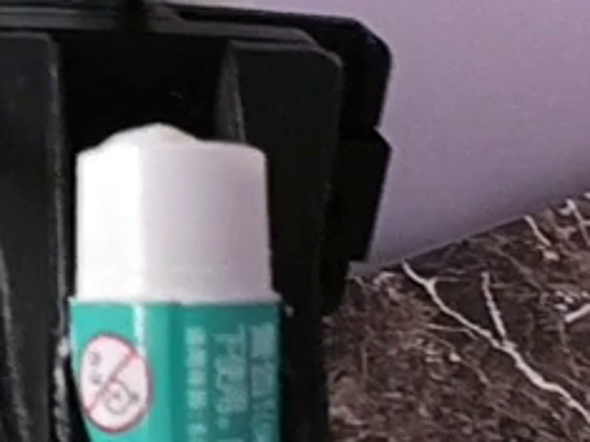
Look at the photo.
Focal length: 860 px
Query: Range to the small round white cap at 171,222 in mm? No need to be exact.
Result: Approximately 85mm
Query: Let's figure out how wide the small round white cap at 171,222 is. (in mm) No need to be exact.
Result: Approximately 20mm
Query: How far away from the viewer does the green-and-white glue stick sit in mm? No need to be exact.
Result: Approximately 83mm
